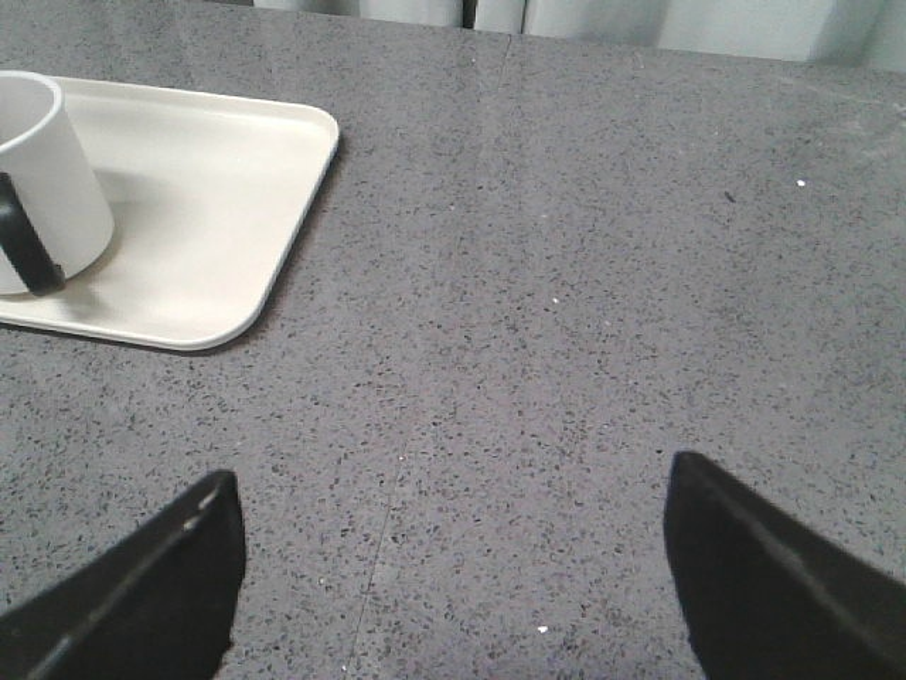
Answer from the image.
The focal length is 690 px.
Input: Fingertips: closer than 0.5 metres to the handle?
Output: yes
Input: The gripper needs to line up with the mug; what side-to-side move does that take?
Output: left: 0.205 metres
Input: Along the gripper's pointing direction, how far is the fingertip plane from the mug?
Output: 0.262 metres
